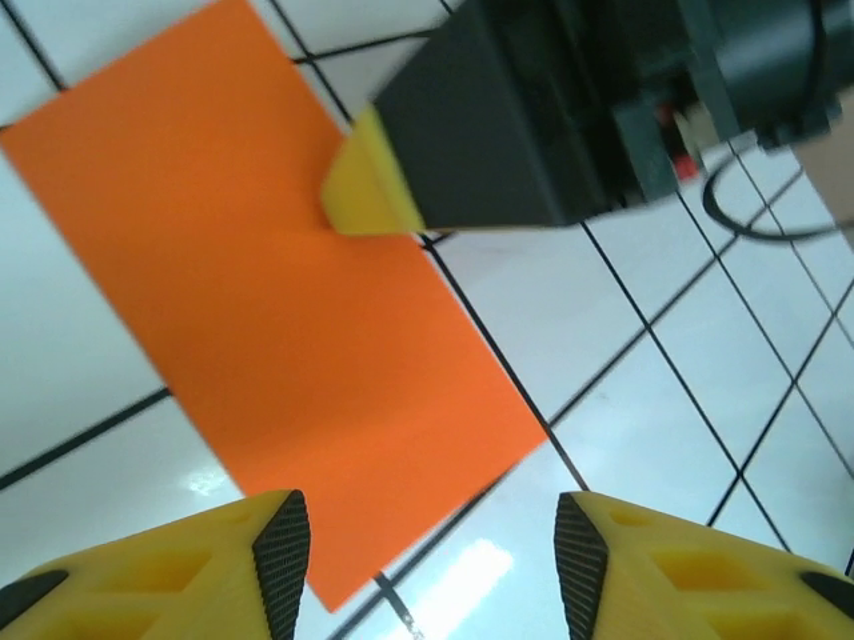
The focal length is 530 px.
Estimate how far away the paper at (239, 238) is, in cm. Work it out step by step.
Actual size ≈ 21.2 cm
Edges: (115, 61), (438, 522)
Size in pixels = √((438 − 115)² + (522 − 61)²) = 563 px
Distance from the camera = focal length × actual size ÷ size in pixels = 530 × 21.2 ÷ 563 = 20.0 cm
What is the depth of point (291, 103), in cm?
22.5
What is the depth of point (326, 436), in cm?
19.3
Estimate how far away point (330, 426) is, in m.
0.195
